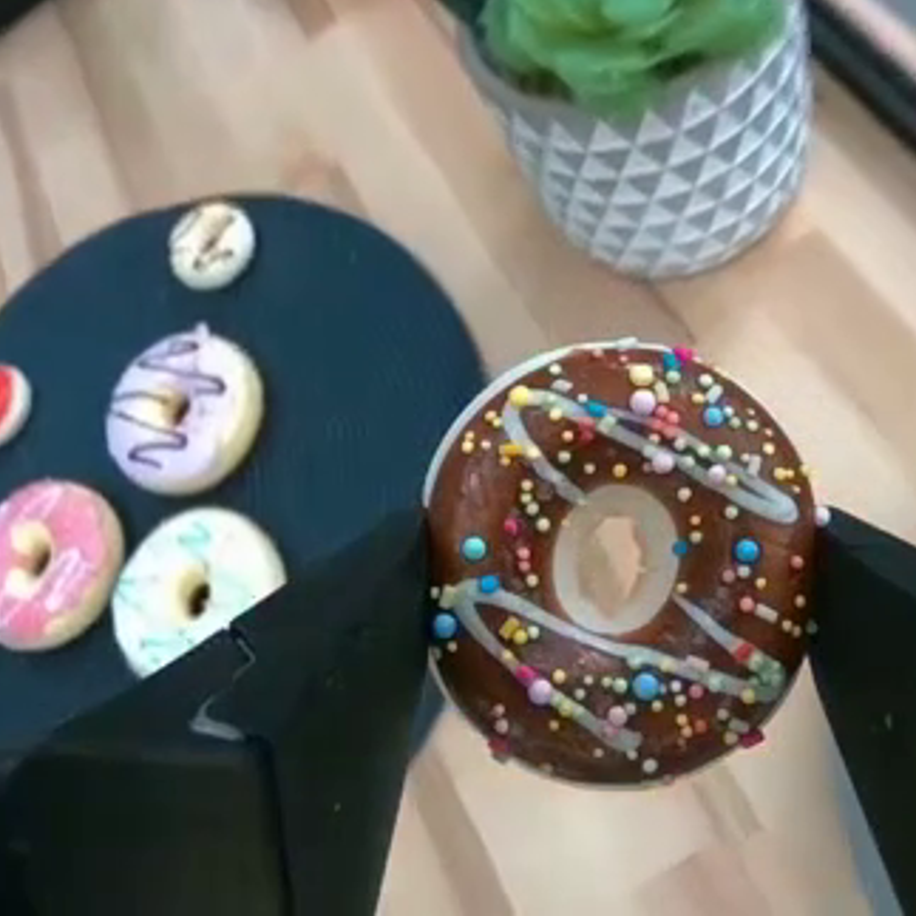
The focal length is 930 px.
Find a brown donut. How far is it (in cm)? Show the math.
Pixel: (622, 687)
Endpoints: (616, 344), (632, 784)
Size in the image = sqrt((632 - 616)^2 + (784 - 344)^2) = 440 px
Real size: about 4.7 cm
Depth = focal length * real size / size in the image = 930 * 4.7 / 440 = 9.9 cm
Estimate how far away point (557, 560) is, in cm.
9.8
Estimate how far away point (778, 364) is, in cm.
40.2
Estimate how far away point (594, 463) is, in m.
0.099
